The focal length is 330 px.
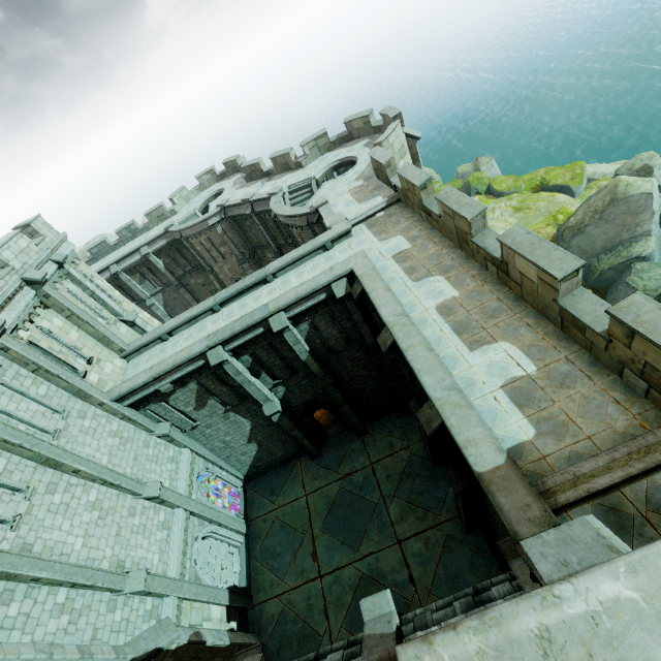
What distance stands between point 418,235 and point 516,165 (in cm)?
5465

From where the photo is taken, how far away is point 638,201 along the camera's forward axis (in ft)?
61.9

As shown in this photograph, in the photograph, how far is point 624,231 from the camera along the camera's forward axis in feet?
64.7

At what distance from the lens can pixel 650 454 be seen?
6.04 meters

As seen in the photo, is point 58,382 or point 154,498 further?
point 154,498

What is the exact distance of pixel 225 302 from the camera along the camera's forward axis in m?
17.0

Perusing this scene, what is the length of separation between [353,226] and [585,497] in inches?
560

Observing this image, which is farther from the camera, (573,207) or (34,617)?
(573,207)

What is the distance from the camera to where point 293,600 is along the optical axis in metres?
16.0

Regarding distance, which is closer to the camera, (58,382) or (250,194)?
(58,382)

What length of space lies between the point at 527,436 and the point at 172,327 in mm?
16148

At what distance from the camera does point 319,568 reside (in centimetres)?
1639

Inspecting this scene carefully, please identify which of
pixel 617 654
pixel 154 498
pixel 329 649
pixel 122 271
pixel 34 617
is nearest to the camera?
pixel 617 654

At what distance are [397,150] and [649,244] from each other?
51.1 feet

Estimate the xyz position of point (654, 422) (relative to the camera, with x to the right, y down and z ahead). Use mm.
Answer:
(6456, 1843, 6590)

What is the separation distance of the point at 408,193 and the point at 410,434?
42.0 ft

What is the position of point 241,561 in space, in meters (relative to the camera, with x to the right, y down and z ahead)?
(-4.91, 12.69, 18.17)

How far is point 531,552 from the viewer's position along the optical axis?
265cm

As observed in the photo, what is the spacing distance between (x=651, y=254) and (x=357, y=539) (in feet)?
74.9

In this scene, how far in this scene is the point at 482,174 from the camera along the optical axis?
99.3 ft

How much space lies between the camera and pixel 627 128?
4897 cm

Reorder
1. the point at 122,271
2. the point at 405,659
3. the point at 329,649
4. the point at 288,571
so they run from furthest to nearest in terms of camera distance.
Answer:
the point at 122,271 > the point at 288,571 > the point at 329,649 > the point at 405,659

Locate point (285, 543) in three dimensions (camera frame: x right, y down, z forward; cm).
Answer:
(-243, 1153, 1788)
